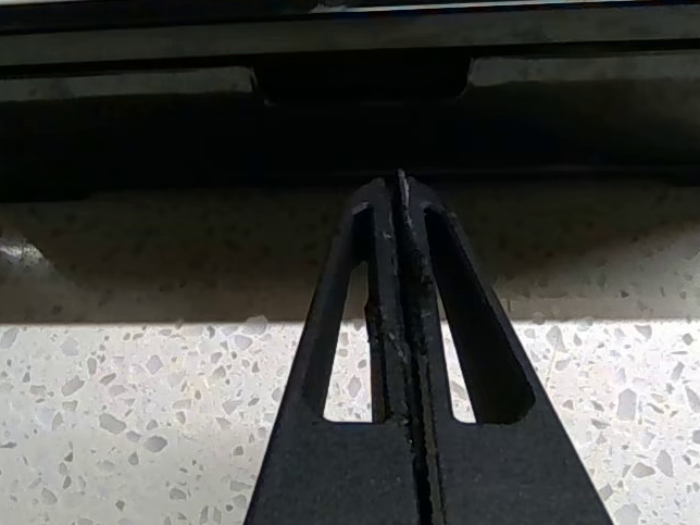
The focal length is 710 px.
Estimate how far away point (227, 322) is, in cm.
17.9
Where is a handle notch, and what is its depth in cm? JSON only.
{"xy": [361, 75], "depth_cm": 14.9}
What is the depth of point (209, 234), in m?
0.190
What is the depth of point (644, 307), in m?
0.171
